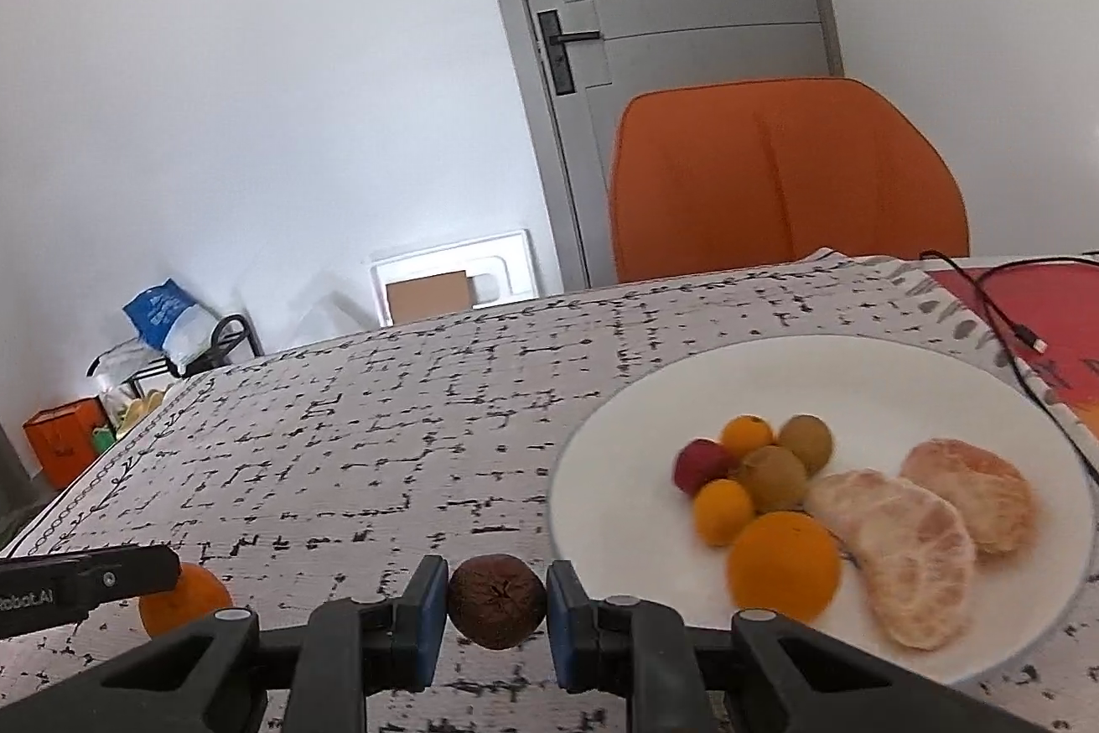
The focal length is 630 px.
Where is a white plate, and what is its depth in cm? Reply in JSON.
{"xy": [620, 518], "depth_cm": 23.2}
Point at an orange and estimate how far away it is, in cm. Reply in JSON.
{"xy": [742, 434], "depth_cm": 25.0}
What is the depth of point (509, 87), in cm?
149.9
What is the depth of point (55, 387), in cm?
215.3
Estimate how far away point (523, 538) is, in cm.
26.6
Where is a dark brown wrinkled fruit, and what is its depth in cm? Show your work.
Position in the image: (495, 594)
Edges: (460, 565), (529, 634)
Apparent size = √((529 − 460)² + (634 − 565)²) = 98 px
Real size ≈ 2.0 cm
Depth = focal length × real size ÷ apparent size = 630 × 2.0 ÷ 98 = 12.9 cm
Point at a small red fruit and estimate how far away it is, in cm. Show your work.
Position in the image: (700, 461)
Edges: (673, 480), (724, 449)
Apparent size = √((724 − 673)² + (480 − 449)²) = 60 px
Real size ≈ 2.4 cm
Depth = focal length × real size ÷ apparent size = 630 × 2.4 ÷ 60 = 25.2 cm
